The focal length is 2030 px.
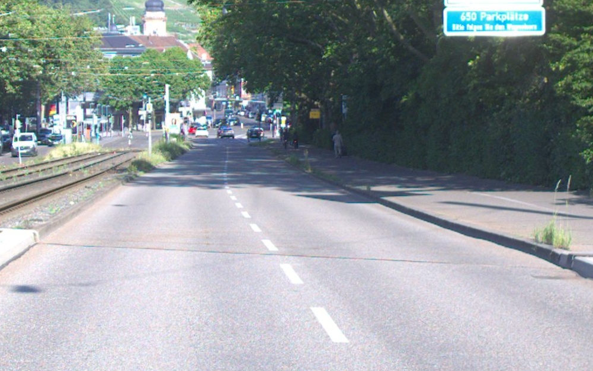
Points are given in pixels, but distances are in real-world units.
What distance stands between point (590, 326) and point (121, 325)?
3.91 meters

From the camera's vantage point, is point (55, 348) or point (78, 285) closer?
point (55, 348)

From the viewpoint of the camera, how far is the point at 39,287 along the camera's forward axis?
20686 millimetres

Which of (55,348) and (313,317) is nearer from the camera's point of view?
(55,348)

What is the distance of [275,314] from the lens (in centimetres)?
1774

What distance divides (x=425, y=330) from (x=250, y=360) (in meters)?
2.41

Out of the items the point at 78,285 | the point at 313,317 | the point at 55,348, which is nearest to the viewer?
the point at 55,348

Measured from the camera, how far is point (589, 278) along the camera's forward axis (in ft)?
73.9

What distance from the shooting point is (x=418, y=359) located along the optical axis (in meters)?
14.3

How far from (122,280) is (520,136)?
120 feet

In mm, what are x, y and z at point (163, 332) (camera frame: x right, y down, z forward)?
(-1061, 1164, 16219)

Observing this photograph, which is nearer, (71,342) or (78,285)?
(71,342)

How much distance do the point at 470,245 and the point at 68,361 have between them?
1576cm

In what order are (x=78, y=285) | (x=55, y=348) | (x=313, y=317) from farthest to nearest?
1. (x=78, y=285)
2. (x=313, y=317)
3. (x=55, y=348)

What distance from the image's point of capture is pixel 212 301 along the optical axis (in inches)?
755

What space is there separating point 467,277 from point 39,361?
30.6 feet

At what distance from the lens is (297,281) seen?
21682mm

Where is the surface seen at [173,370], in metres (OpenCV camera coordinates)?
(-0.82, 1.22, 13.48)

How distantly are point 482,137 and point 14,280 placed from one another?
44.5m

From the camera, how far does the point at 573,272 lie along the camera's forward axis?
2338 centimetres

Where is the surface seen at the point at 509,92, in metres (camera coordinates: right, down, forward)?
(6.28, -2.75, 60.24)

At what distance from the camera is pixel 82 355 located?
1432cm

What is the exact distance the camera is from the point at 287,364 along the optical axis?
13902mm
